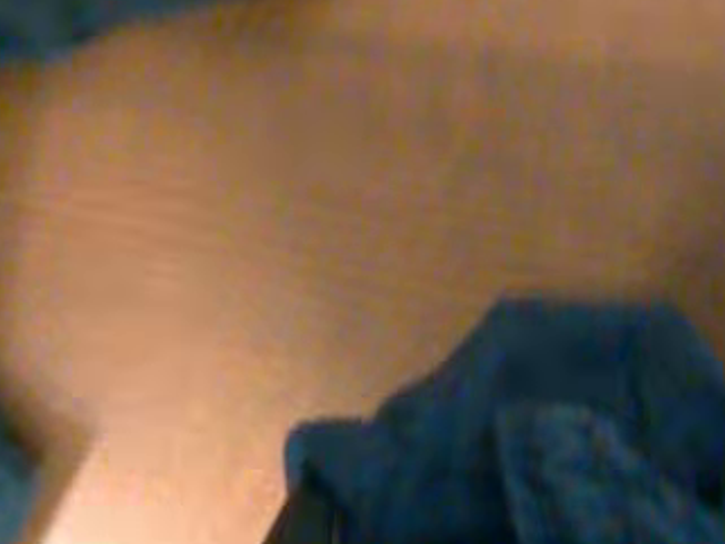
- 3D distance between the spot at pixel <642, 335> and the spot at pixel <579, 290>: 0.024m
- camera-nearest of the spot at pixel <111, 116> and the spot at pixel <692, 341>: The spot at pixel <692, 341>
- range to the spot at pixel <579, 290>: 0.240m
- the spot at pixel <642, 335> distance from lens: 0.232m
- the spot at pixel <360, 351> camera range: 0.251m
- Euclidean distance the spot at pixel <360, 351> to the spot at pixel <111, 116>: 0.126m
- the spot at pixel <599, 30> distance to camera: 0.242m
